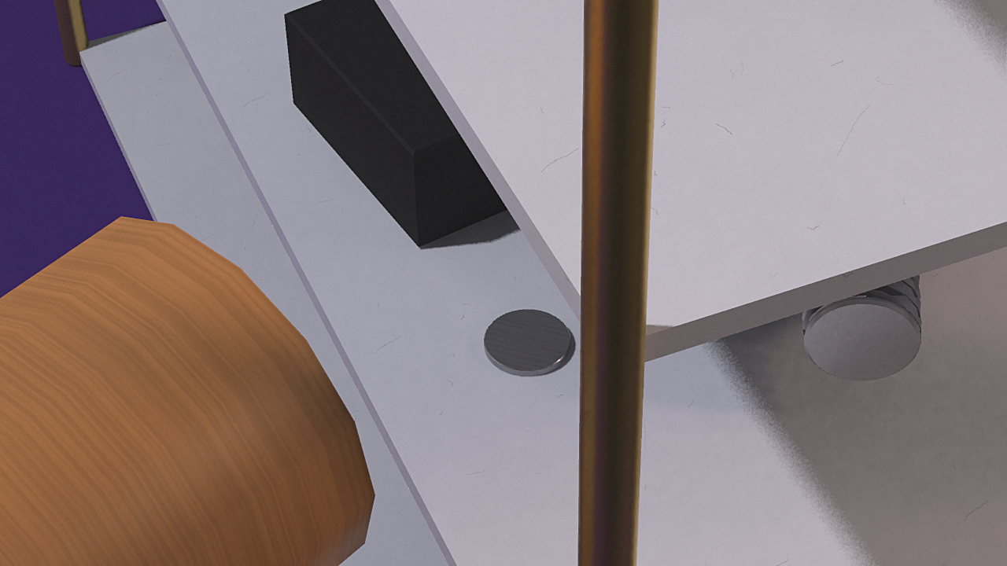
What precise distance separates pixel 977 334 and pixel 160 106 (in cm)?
36.8

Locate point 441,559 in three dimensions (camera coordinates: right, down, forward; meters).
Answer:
(-0.018, 0.080, 0.647)

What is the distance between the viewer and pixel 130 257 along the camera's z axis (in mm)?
338

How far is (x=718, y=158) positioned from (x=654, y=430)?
5.81 inches

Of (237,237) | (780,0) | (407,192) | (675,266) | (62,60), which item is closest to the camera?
(675,266)

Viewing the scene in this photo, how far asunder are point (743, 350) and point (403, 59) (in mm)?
111

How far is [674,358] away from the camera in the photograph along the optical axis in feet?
1.70

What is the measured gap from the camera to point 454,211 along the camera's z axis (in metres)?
0.54

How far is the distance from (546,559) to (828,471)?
0.218ft

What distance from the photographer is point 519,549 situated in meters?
0.48

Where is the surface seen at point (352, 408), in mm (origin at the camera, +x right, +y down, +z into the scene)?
(-46, 39, 690)

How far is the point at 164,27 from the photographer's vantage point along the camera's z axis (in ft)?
2.73

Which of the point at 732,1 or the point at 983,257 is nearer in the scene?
the point at 732,1

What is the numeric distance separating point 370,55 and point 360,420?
0.549ft

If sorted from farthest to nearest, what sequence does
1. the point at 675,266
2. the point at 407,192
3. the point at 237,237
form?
the point at 237,237, the point at 407,192, the point at 675,266

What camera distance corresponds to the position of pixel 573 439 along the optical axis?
500 millimetres

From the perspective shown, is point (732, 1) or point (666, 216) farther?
point (732, 1)

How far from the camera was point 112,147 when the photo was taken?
0.79 meters

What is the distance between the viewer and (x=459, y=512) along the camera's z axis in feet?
1.59

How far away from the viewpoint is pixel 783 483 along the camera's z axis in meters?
0.49

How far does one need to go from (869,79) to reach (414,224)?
7.25 inches

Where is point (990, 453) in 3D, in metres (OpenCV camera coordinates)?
(0.107, 0.038, 0.495)

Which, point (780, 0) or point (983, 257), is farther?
point (983, 257)
